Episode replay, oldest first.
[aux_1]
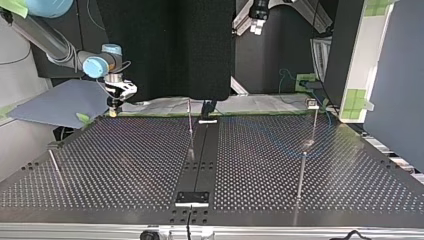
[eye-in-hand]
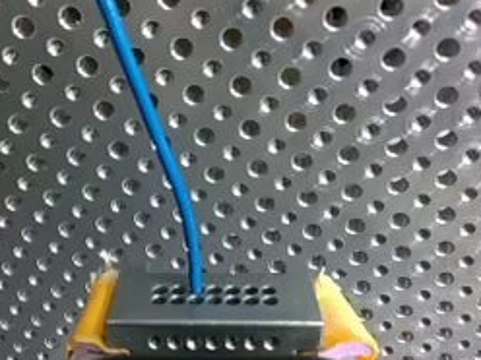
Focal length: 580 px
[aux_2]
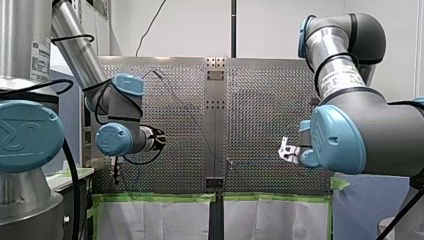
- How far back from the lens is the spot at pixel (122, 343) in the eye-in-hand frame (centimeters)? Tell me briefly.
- About 10.6cm from the camera.
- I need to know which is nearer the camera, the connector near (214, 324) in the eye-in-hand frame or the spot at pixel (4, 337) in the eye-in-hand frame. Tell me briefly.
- The connector near (214, 324) in the eye-in-hand frame, I think.
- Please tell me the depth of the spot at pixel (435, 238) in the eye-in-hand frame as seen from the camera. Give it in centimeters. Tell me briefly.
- Depth: 28.5cm.
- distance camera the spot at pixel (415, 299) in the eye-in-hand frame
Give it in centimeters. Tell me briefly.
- 30.7cm or so.
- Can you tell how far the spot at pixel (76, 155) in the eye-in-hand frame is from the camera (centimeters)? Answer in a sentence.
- Its depth is about 26.9cm.
